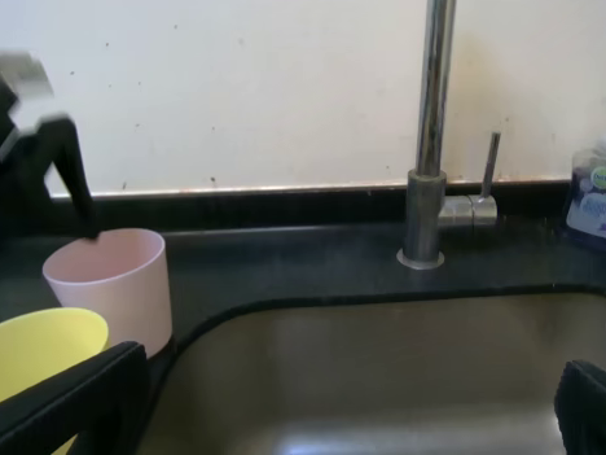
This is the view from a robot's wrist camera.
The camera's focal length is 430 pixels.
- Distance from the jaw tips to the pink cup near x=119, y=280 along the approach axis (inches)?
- 6.0 in.
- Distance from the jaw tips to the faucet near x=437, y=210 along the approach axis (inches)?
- 11.6 in.
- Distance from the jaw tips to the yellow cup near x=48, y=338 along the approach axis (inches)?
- 4.2 in.
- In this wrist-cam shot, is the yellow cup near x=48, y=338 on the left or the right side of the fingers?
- Left.
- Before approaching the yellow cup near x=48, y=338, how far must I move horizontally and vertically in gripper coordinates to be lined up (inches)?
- 6.9 in to the left, 3.7 in down.
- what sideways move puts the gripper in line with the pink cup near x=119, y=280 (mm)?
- 154 mm to the left.
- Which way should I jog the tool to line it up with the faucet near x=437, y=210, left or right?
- Right.
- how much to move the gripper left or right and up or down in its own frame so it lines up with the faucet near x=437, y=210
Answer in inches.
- 2.9 in to the right, 4.0 in down.
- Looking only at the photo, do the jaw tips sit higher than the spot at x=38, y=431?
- Yes.
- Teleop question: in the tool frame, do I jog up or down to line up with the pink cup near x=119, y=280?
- Down.
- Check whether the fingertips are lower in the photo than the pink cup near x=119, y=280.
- Yes.
